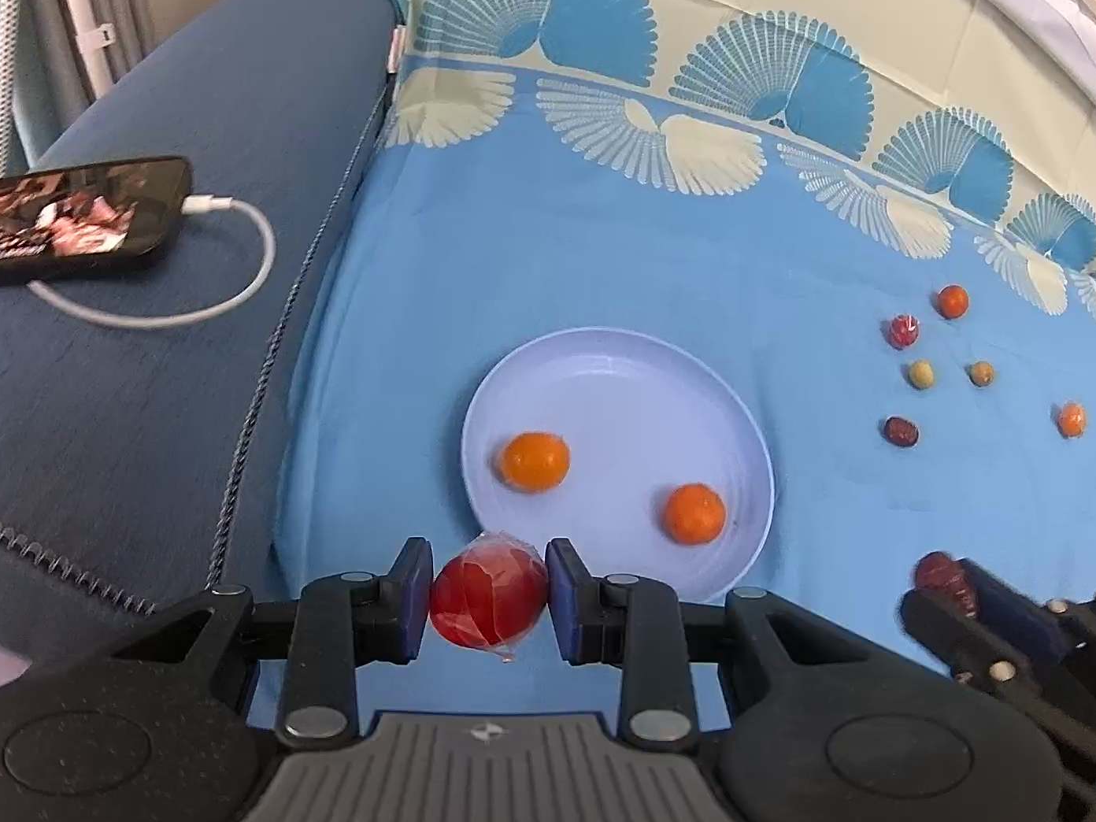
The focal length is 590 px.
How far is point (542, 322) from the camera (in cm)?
42.0
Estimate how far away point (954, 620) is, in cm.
12.9
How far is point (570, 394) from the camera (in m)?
0.377
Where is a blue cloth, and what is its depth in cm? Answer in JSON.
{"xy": [493, 241], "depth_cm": 46.2}
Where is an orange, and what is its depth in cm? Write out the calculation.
Pixel: (694, 515)
Endpoints: (693, 483), (693, 544)
Size in pixels = 544 - 483 = 61 px
Actual size ≈ 3.5 cm
Depth = focal length · actual size / size in pixels = 590 · 3.5 / 61 = 33.9 cm
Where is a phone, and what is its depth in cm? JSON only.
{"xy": [86, 220], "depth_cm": 20.9}
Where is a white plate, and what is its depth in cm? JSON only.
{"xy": [646, 419], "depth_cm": 37.4}
